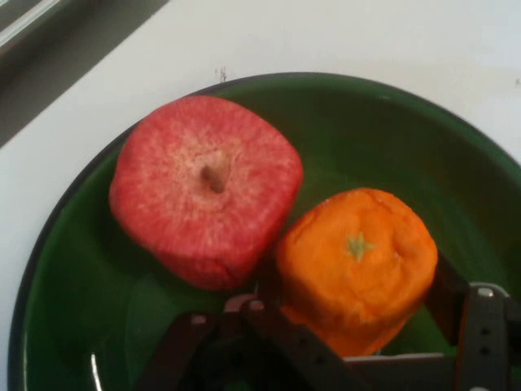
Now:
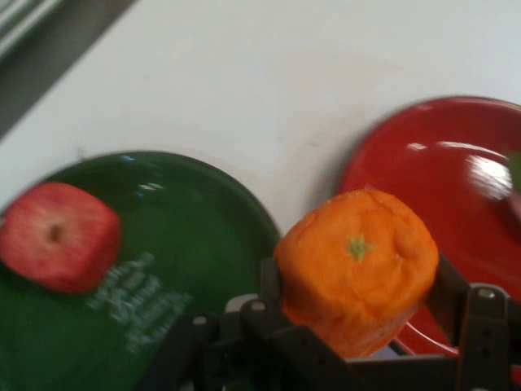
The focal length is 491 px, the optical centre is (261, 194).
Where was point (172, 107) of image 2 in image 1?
[360, 22]
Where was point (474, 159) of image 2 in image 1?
out of view
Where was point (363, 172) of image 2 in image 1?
out of view
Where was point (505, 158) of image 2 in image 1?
out of view
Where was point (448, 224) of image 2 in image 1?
out of view
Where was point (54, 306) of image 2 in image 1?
[184, 306]
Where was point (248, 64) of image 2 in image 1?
out of view
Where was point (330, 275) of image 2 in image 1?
moved
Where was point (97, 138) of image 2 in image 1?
[249, 57]
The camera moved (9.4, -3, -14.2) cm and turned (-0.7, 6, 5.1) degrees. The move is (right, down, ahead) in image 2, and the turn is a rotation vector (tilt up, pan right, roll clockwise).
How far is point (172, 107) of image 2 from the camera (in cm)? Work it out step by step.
Same point in image 1: (360, 22)
Lens distortion: small
Without the rotation = (360, 22) rotated by (0.7, -6, -5.1) degrees = (292, 12)
Disparity in x = 292 - 172 = 120 px
Pixels from centre = 292 - 261 = 31 px
Depth = (focal length * move right - pixels from centre * move ahead) / disparity = (491 * 9.4 - 31 * (-14.2)) / 120 = (4615.4 - (-440.2)) / 120 = 5055.6 / 120 = 42.1 cm
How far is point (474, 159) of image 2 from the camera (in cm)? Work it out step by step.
Same point in image 1: out of view, so can't triangulate
Depth ≈ 42.6 cm
